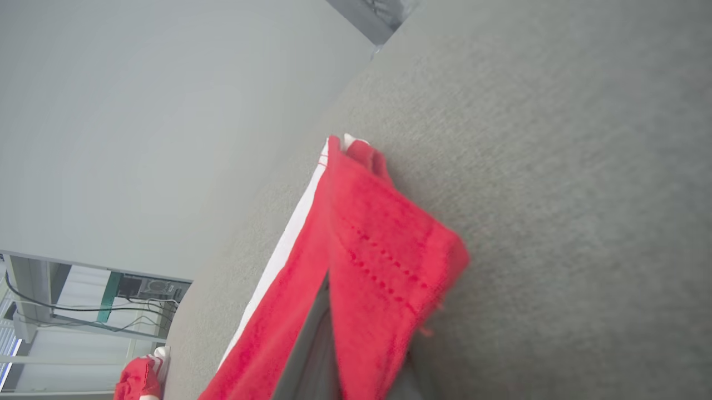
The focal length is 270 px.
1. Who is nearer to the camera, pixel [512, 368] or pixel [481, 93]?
Pixel [512, 368]
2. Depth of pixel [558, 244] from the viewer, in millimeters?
67 millimetres
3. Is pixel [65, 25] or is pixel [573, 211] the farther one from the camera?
Pixel [65, 25]
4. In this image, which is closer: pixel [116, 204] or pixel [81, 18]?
Pixel [81, 18]
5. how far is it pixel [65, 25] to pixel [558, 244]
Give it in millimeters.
616 millimetres
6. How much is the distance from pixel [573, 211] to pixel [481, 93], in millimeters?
55 millimetres
